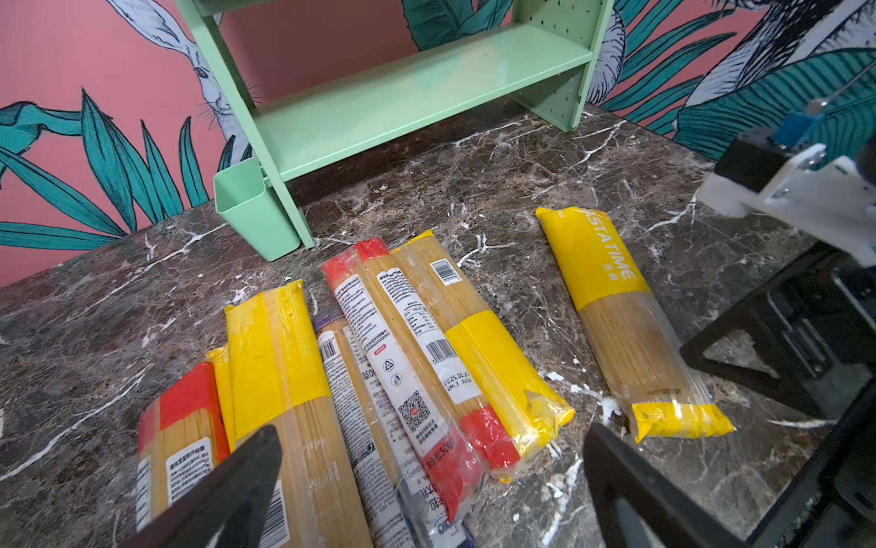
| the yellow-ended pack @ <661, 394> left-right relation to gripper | Right. |
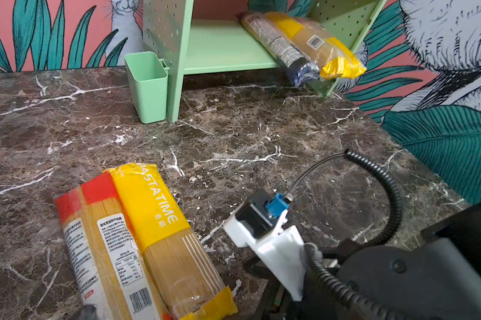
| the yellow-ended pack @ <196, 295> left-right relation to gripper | Left. |
